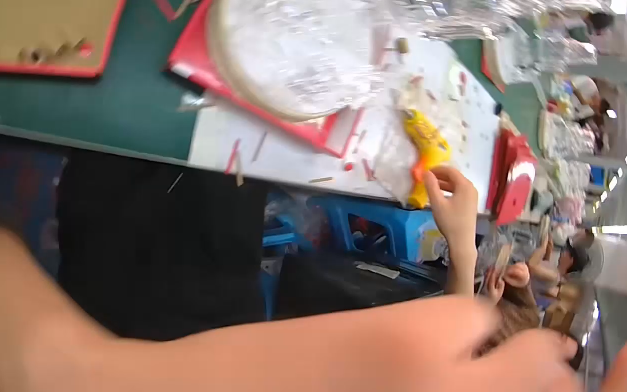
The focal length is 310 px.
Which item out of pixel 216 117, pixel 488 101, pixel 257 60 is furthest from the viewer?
pixel 488 101

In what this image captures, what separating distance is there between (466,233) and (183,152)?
38.1cm

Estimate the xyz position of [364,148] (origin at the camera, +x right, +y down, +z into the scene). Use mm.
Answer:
(76, -71, 454)

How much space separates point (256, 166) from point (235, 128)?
0.05m

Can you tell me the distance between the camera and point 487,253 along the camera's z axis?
3.571 ft

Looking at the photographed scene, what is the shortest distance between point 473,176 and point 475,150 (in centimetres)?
6.9

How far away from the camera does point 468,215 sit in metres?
0.41

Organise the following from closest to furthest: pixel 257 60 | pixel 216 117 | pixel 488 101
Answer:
pixel 257 60, pixel 216 117, pixel 488 101

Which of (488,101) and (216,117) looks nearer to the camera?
(216,117)

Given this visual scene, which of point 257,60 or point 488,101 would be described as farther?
point 488,101

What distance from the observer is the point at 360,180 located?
46.6cm

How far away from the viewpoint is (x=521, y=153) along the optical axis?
0.83m

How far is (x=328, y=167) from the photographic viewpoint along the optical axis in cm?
42.5

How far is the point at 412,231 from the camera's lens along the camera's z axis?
1.08 m

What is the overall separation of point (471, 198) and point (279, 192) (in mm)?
856

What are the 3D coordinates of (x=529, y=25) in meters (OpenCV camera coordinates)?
(0.634, -0.479, 0.622)

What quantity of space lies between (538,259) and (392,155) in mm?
2120

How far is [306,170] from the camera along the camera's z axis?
404mm

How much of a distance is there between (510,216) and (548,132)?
29.87 inches

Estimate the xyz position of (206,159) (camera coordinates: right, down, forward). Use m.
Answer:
(-0.114, -0.038, 0.312)

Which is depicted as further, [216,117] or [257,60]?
[216,117]

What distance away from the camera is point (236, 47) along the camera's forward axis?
26.4 centimetres

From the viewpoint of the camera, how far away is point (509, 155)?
2.617ft
